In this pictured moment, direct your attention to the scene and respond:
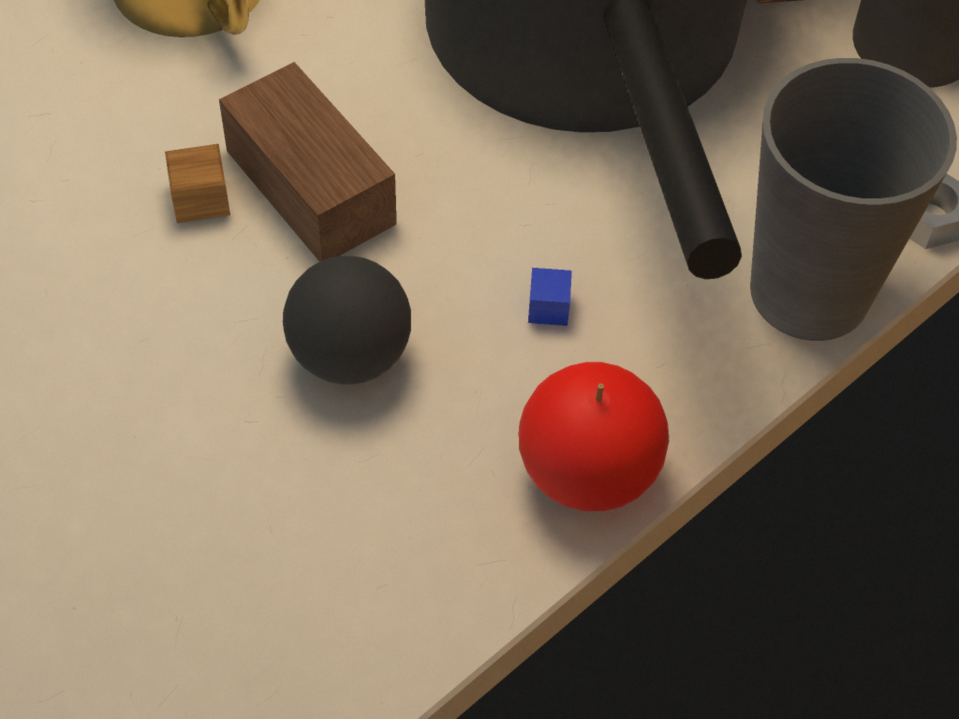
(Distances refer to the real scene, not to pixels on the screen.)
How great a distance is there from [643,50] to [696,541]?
3.080 ft

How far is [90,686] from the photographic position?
2.286 feet

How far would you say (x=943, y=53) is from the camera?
0.866 metres

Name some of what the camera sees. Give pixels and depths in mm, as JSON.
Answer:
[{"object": "block", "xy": [309, 162], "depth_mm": 802}, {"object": "cube", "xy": [550, 296], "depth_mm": 786}]

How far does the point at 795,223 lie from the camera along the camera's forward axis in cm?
72.6

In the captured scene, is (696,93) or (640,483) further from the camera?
(696,93)

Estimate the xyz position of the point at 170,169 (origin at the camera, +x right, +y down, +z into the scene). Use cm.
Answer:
(-14.5, -8.9, 81.3)

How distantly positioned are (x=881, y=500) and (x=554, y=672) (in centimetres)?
36.6

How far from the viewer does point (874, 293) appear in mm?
775

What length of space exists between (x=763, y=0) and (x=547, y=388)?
30.6 centimetres

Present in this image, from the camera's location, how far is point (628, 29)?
30.33 inches

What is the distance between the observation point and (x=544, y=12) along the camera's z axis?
0.799 metres

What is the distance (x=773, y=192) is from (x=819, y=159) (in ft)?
0.218

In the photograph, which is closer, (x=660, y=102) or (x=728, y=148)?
(x=660, y=102)

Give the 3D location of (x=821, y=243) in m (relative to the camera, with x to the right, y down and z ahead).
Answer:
(0.144, -0.049, 0.727)

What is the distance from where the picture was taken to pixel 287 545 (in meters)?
0.734

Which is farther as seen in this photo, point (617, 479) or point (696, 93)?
point (696, 93)

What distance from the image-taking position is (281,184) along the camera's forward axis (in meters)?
0.807
